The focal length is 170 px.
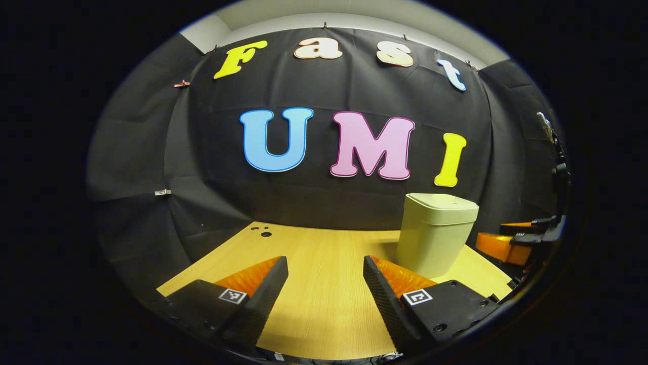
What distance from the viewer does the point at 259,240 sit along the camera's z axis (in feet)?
2.07

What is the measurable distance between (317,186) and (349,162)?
17.9cm

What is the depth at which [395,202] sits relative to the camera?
2.227 feet

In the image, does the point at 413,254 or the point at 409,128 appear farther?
the point at 409,128

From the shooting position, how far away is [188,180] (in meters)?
0.61

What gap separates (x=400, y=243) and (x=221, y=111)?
1.02 meters

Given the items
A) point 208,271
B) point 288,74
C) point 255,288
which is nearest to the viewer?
point 255,288

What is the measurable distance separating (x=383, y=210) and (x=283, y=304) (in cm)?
59.3

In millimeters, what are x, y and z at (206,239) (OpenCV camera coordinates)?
(-636, 319, 662)

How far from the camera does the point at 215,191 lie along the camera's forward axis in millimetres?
702

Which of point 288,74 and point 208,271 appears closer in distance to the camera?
point 208,271

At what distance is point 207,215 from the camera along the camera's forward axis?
2.244ft

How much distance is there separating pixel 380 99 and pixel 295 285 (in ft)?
2.79

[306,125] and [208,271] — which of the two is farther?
[306,125]

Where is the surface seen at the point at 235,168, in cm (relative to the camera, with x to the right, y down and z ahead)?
(-41.6, -10.0, 67.2)

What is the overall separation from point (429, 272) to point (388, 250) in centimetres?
24.5

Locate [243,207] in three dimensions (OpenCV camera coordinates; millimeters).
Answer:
(-412, 117, 748)

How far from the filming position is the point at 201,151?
0.64 meters

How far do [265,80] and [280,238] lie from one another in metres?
0.83

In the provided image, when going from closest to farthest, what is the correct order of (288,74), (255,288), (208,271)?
(255,288)
(208,271)
(288,74)

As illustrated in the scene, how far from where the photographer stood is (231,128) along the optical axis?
622mm

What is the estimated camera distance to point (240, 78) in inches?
21.55

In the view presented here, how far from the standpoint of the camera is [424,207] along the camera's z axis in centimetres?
34.0
